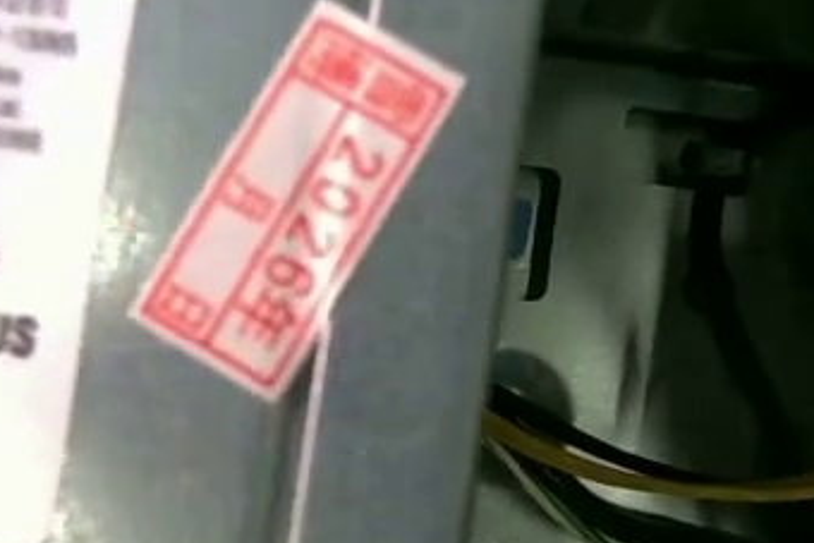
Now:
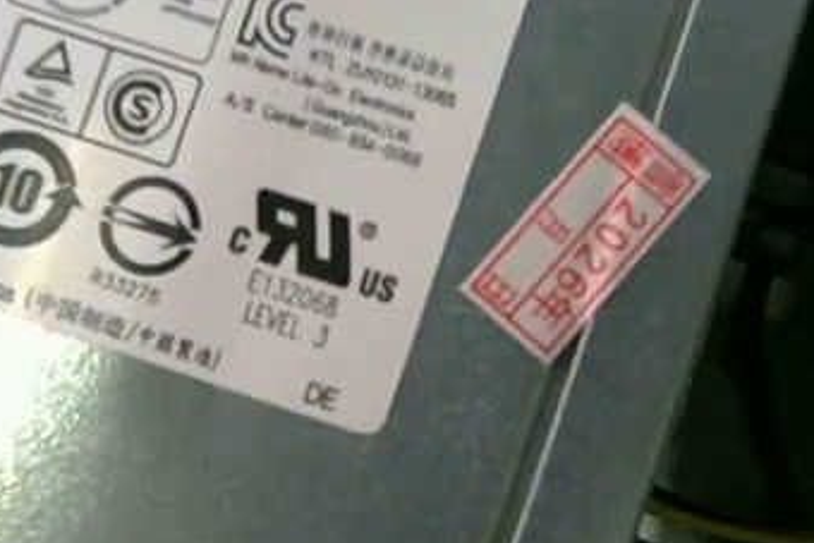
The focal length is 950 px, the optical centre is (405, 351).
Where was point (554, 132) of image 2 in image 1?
[226, 62]
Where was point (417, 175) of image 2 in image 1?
[39, 163]
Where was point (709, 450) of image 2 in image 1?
[690, 401]
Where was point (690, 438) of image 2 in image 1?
[667, 392]
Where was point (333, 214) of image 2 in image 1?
out of view
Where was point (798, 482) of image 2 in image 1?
[792, 417]
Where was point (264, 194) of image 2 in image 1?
out of view
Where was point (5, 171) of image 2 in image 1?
out of view
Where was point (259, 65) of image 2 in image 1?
out of view
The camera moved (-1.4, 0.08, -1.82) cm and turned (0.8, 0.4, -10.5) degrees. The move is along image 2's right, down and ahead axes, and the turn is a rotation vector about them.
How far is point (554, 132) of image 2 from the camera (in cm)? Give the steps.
In image 1: (226, 62)
Lens distortion: small
Corrected for the turn = (226, 62) rotated by (-0.8, -0.4, 10.5) degrees = (274, 48)
Shift in x = 274 − 554 = -280 px
Pixels from centre = 274 − 405 = -131 px
Depth = (focal length × move right − pixels from centre × move ahead) ÷ shift = (950 × (-1.4) − (-131) × (-1.82)) ÷ (-280) = (-1330 − 238.42) ÷ (-280) = -1568.42 ÷ (-280) = 5.6 cm
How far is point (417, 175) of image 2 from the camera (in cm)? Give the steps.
In image 1: (39, 163)
Lens distortion: small
Corrected for the turn = (39, 163) rotated by (-0.8, -0.4, 10.5) degrees = (72, 112)
Shift in x = 72 − 417 = -345 px
Pixels from centre = 72 − 405 = -333 px
Depth = (focal length × move right − pixels from centre × move ahead) ÷ shift = (950 × (-1.4) − (-333) × (-1.82)) ÷ (-345) = (-1330 − 606.06) ÷ (-345) = -1936.06 ÷ (-345) = 5.6 cm
